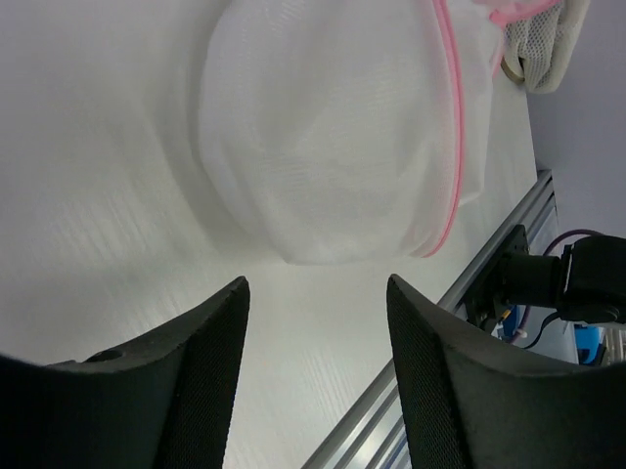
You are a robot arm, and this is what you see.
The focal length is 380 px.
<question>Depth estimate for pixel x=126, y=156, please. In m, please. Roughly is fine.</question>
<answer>Estimated at 0.17 m.</answer>
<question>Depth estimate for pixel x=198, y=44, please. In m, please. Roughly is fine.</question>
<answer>Estimated at 0.20 m.</answer>
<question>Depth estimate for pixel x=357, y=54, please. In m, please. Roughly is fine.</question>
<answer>Estimated at 0.17 m.</answer>
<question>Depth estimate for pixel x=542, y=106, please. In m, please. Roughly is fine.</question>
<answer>Estimated at 0.64 m.</answer>
